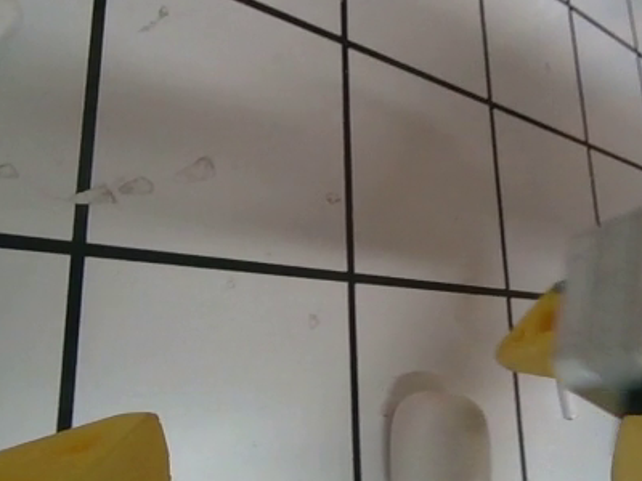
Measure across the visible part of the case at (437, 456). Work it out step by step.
Actual size ≈ 4.0 cm
Endpoints: (389, 456), (490, 456)
Apparent size = 490 − 389 = 101 px
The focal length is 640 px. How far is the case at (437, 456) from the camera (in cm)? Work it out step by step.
Depth = focal length × actual size ÷ apparent size = 640 × 4.0 ÷ 101 = 25.3 cm
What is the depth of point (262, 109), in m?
0.230
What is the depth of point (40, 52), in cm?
18.0
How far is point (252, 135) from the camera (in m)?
0.225
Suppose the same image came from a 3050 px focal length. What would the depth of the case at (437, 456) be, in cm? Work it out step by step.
Depth = focal length × actual size ÷ apparent size = 3050 × 4.0 ÷ 101 = 120.8 cm
